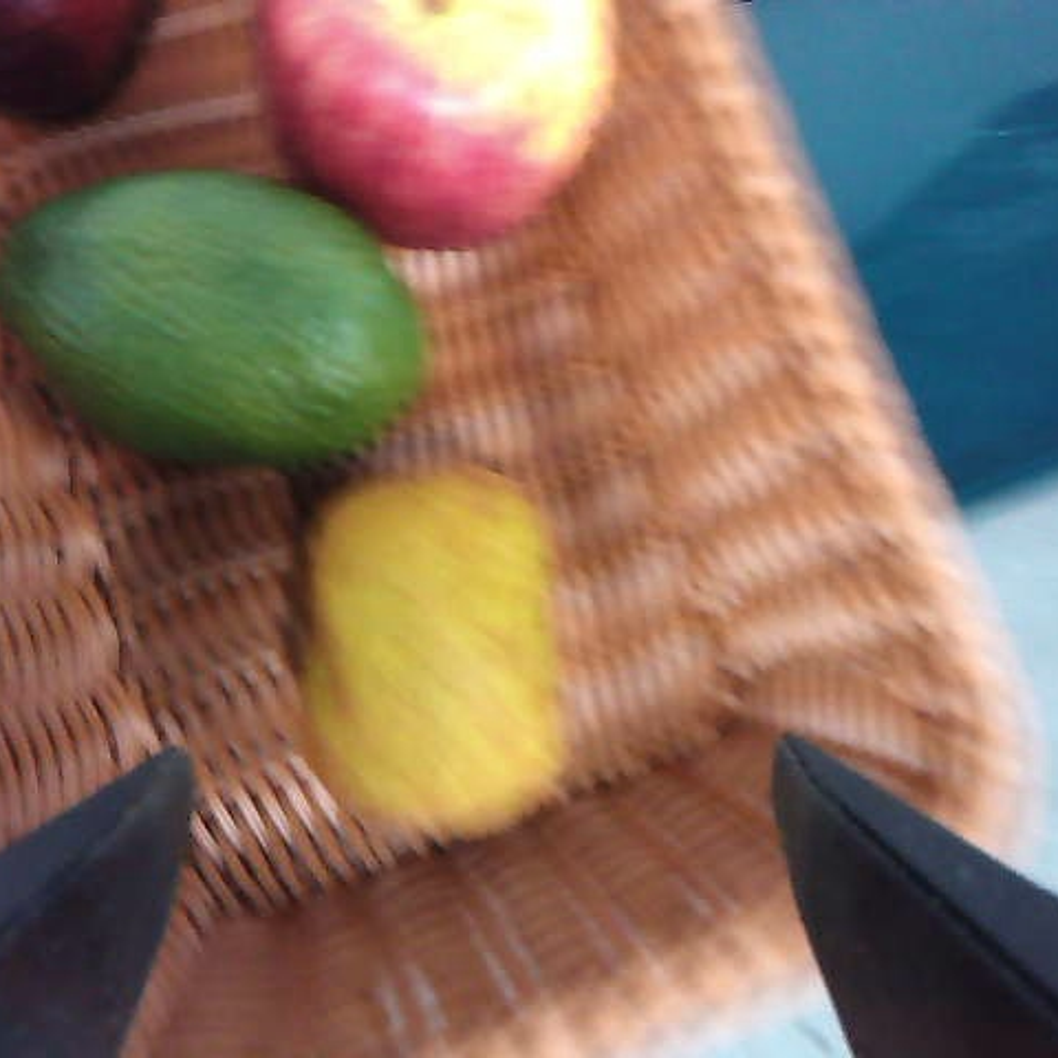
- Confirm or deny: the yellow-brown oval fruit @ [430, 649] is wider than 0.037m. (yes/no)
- Yes.
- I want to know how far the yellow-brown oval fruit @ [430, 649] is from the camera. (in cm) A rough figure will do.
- Approx. 18cm.
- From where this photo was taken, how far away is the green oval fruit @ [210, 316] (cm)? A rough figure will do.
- Approx. 18cm.
